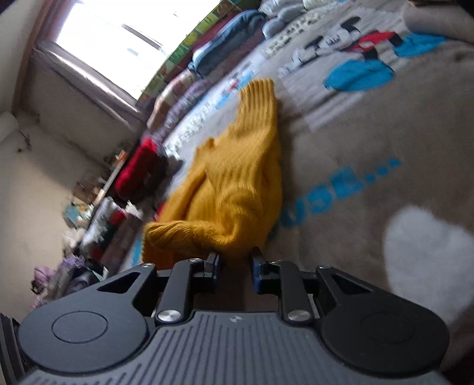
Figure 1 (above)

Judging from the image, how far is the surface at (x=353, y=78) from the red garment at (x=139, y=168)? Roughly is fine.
61 cm
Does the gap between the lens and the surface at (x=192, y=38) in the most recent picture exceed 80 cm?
Yep
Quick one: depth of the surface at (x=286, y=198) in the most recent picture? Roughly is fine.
23 cm
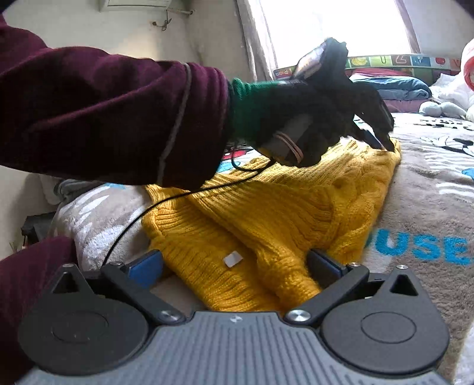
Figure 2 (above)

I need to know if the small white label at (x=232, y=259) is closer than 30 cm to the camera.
Yep
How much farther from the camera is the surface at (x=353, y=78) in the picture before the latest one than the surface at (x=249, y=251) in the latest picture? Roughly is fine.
7 cm
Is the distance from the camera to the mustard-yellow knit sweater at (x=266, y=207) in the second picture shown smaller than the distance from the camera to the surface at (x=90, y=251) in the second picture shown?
Yep
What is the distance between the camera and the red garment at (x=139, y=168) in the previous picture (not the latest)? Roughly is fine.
63 cm
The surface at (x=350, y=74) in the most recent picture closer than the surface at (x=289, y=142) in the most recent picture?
Nope
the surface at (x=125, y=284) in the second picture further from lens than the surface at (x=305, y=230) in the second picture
Nope
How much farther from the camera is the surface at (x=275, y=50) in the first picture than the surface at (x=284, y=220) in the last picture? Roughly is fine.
45 cm
